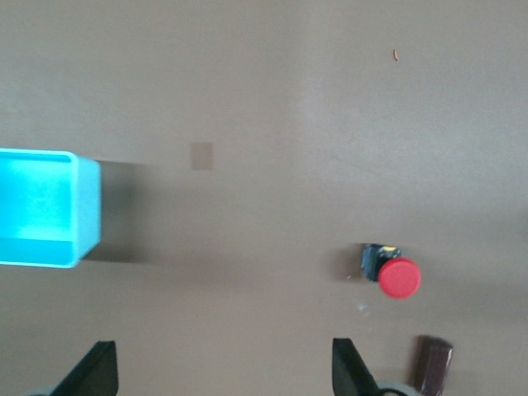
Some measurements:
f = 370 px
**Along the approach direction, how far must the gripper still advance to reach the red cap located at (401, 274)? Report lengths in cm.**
About 17.4 cm, forward only.

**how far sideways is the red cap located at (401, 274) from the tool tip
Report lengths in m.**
It comes to 0.149 m to the right.

